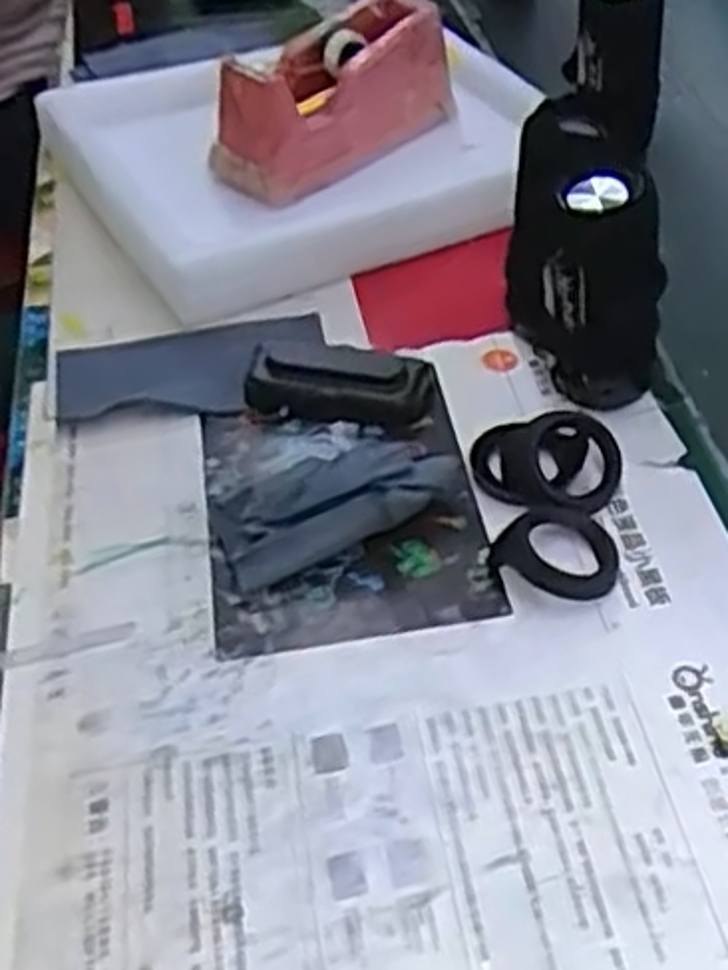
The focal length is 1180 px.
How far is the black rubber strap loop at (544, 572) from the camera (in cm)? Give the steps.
Edges: (488, 555), (619, 555)
Real size ~ 6.8 cm
Size in pixels = 619 - 488 = 131 px
Distance = focal length * real size / size in pixels = 1180 * 6.8 / 131 = 61.3 cm
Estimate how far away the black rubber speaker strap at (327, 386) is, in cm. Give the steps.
Edges: (245, 376), (433, 393)
Real size ~ 11.2 cm
Size in pixels = sqrt((433 - 245)**2 + (393 - 376)**2) = 189 px
Distance = focal length * real size / size in pixels = 1180 * 11.2 / 189 = 69.9 cm
